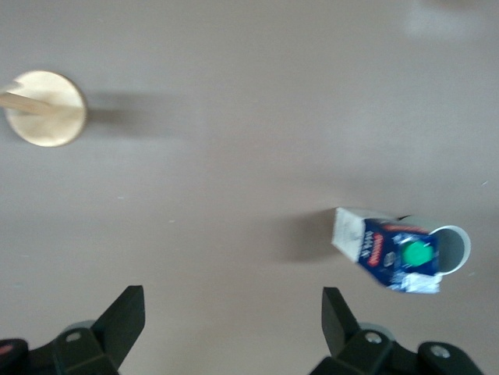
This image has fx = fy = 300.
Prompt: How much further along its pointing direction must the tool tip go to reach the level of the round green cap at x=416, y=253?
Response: 21.5 cm

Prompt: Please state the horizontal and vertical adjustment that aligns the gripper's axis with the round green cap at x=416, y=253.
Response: 21.9 cm right, 3.6 cm down

